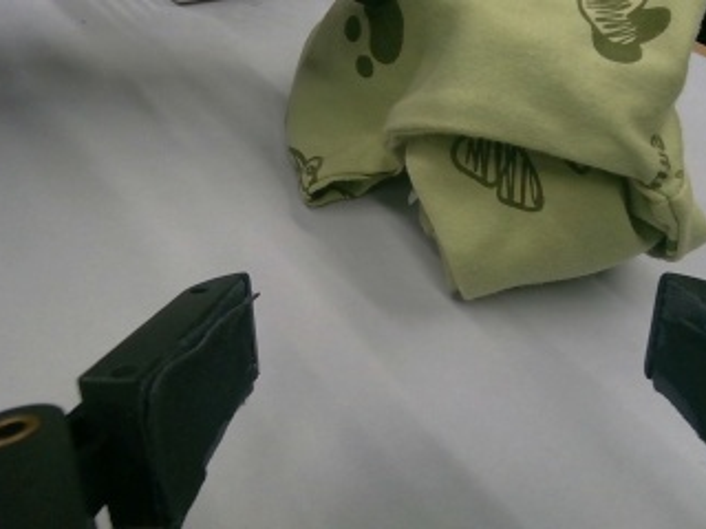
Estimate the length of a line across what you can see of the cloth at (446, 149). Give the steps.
Physical size ≈ 13.4 cm
Endpoints: (290, 149), (682, 149)
Apparent size = 682 − 290 = 392 px
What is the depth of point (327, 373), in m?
0.138
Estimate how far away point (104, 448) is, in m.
0.060
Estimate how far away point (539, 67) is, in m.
0.121
